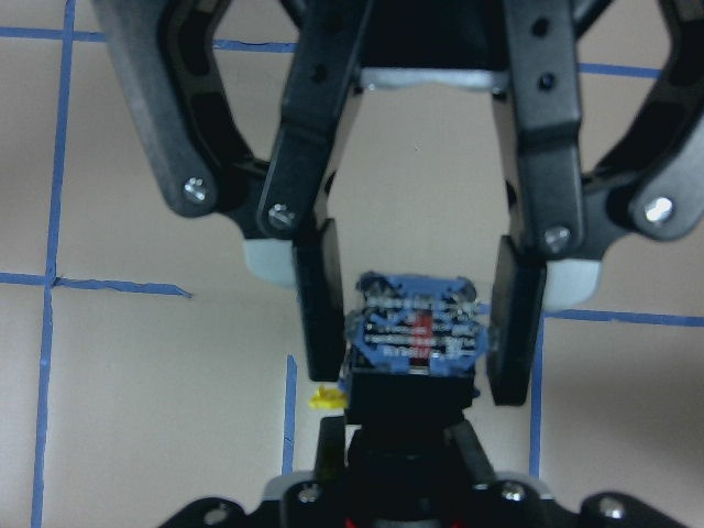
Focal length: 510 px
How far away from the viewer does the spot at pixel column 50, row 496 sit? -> approx. 49.0 cm
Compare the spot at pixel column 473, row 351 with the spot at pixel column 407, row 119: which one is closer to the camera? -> the spot at pixel column 473, row 351
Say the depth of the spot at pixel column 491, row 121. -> approx. 50.5 cm
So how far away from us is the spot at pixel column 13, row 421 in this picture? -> approx. 49.1 cm
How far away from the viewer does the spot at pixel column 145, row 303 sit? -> approx. 49.6 cm
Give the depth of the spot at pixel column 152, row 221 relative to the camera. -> approx. 49.8 cm
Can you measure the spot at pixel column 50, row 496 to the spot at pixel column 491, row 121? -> approx. 56.4 cm
